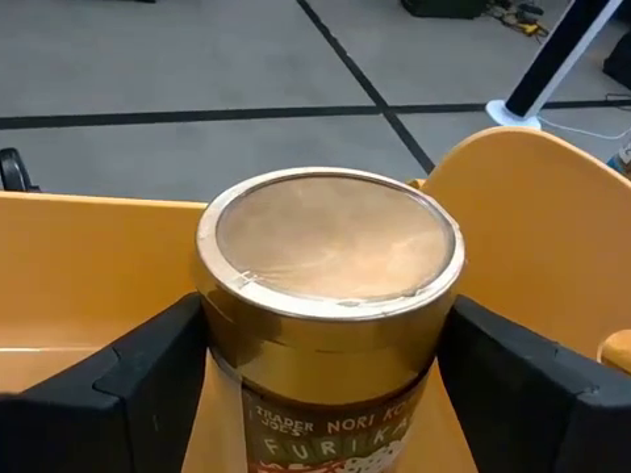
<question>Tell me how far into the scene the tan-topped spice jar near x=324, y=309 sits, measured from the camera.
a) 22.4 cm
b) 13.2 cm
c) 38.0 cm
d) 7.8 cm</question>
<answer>d)</answer>
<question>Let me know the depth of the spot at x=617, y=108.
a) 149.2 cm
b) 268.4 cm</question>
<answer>b)</answer>
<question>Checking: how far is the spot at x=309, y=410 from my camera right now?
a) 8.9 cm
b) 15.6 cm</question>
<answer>a)</answer>
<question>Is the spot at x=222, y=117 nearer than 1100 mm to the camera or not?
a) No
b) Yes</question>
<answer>a)</answer>
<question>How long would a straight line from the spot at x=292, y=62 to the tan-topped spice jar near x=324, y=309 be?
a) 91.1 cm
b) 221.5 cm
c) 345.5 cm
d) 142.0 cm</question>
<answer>b)</answer>
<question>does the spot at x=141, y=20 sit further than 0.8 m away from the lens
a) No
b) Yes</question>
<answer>b)</answer>
